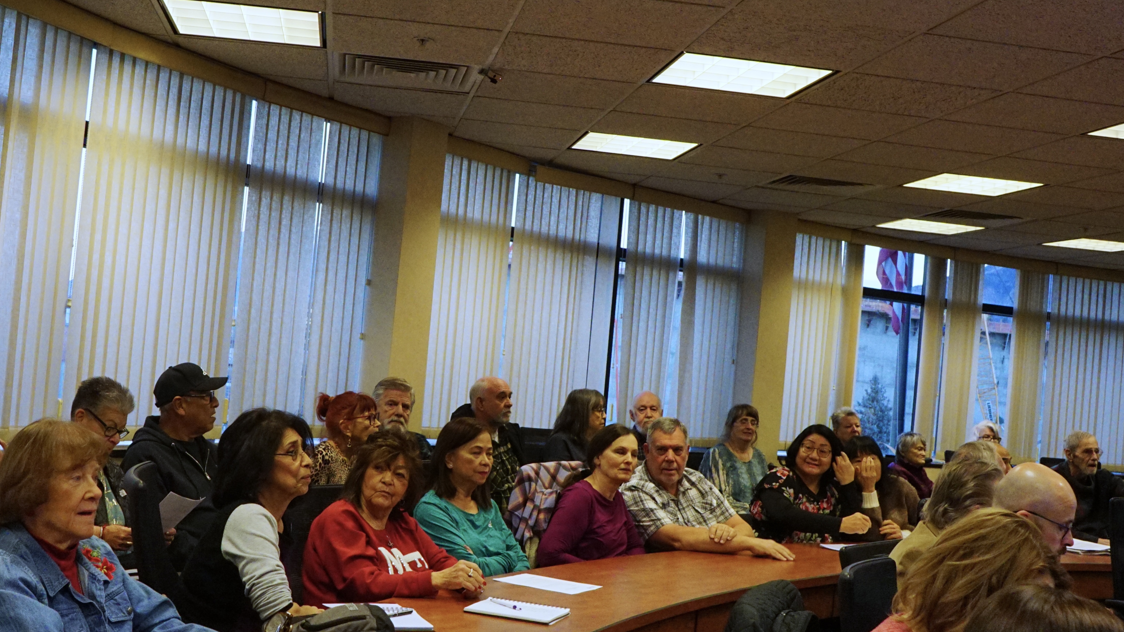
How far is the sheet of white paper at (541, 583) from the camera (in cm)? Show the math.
Endpoints: (494, 579), (601, 587)
Physical size ~ 36.2 cm
Size in pixels = sqrt((601 - 494)**2 + (587 - 579)**2) = 107 px
Focal length ~ 1030 px
Depth = focal length * physical size / size in pixels = 1030 * 36.2 / 107 = 348.5 cm
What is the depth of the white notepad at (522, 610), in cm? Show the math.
Endpoints: (472, 604), (563, 617)
Physical size ~ 26.4 cm
Size in pixels = sqrt((563 - 472)**2 + (617 - 604)**2) = 92 px
Depth = focal length * physical size / size in pixels = 1030 * 26.4 / 92 = 295.6 cm
